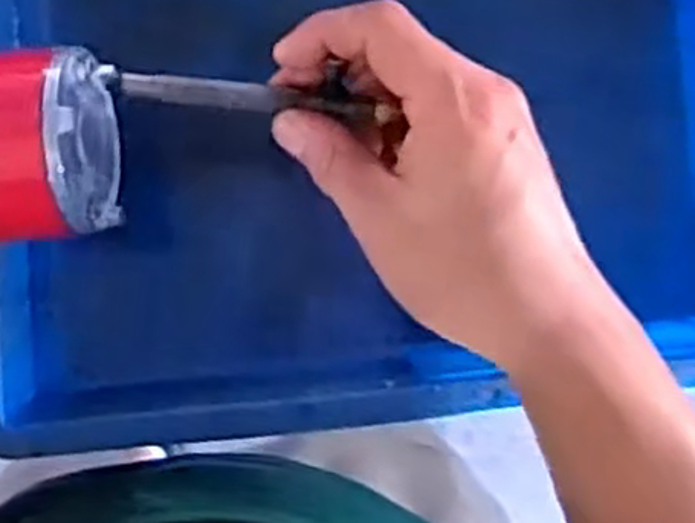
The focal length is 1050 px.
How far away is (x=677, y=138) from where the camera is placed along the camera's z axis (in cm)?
60.9

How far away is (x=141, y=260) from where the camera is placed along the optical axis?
60.0cm

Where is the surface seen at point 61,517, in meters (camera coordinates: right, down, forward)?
(-0.129, 0.113, 0.498)

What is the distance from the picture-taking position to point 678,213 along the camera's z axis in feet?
2.009

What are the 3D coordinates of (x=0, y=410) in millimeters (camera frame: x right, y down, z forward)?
(-153, 64, 480)

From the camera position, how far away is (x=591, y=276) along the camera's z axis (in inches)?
14.81

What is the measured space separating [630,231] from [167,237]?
0.272 m

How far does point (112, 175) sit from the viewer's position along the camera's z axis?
1.497ft

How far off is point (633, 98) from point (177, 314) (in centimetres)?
29.4

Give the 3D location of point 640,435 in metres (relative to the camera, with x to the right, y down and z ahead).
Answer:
(0.099, 0.057, 0.361)

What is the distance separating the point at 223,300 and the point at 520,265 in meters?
0.291

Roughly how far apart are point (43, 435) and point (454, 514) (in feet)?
0.808

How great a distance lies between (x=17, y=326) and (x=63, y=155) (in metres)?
0.144

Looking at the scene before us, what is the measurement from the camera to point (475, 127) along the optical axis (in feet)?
1.178

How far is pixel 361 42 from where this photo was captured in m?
0.371

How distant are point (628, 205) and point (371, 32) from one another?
302 mm

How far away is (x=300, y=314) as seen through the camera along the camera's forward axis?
0.631 meters

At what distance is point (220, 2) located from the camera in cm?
58.8
